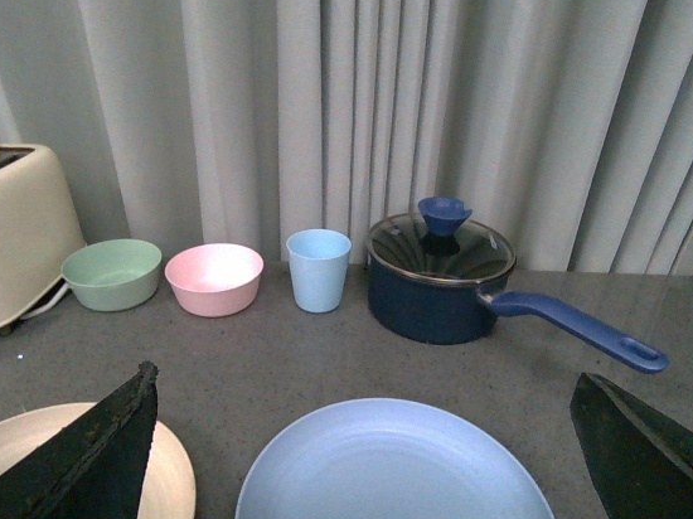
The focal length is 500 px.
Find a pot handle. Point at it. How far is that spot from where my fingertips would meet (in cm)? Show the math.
Where the fingertips would meet: at (358, 387), depth: about 10.0 cm
Pot handle: at (578, 328), depth: about 44.1 cm
Forward = object depth - fingertip depth = 44.1 - 10.0 = 34.1 cm
Right of the fingertips: about 22.2 cm
Down from the fingertips: about 2.5 cm
Total distance = sqrt(forward^2 + right^2 + down^2) = sqrt(34.1^2 + 22.2^2 + 2.5^2) = 40.8 cm
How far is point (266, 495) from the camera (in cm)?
36.6
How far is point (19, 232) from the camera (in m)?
0.555
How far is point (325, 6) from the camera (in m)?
0.542
